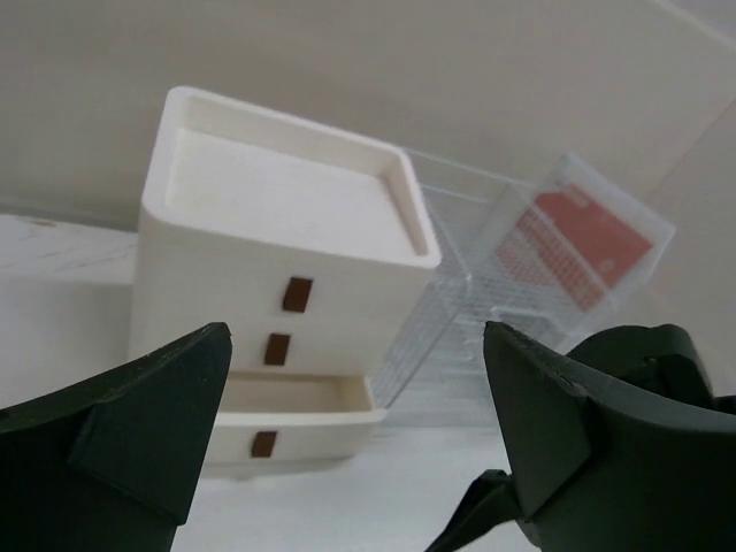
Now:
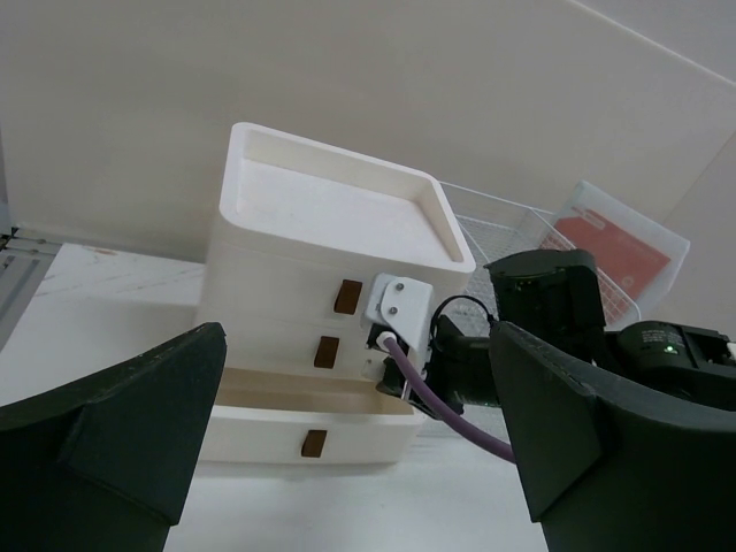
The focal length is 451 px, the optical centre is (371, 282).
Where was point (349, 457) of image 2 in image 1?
[303, 452]
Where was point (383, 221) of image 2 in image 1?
[342, 204]
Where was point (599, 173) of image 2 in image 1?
[586, 143]
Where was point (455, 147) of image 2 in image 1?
[432, 113]
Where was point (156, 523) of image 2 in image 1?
on the gripper
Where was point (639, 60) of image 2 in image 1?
[639, 19]
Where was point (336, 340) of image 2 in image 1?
[286, 338]
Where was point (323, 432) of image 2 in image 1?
[273, 434]
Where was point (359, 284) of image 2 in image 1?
[309, 281]
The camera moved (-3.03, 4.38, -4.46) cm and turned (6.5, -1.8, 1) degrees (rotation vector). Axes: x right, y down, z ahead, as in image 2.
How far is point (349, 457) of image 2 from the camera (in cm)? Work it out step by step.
In image 1: (303, 452)
Lens distortion: small
Without the rotation = (303, 452) rotated by (-6.5, 1.8, -1) degrees = (318, 514)
Shift in y = 514 − 457 = 57 px
Pixels from centre = 514 − 282 = 232 px
Depth = (focal length × move down − pixels from centre × move ahead) / shift = (451 × 4.38 − 232 × (-4.46)) / 57 = (1975.38 − (-1034.72)) / 57 = 3010.1 / 57 = 52.8 cm
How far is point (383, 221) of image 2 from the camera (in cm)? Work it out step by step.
In image 1: (342, 204)
Lens distortion: small
Without the rotation = (342, 204) rotated by (-6.5, 1.8, -1) degrees = (356, 256)
Shift in y = 256 − 221 = 35 px
Pixels from centre = 256 − 282 = -26 px
Depth = (focal length × move down − pixels from centre × move ahead) / shift = (451 × 4.38 − (-26) × (-4.46)) / 35 = (1975.38 − 115.96) / 35 = 1859.42 / 35 = 53.1 cm
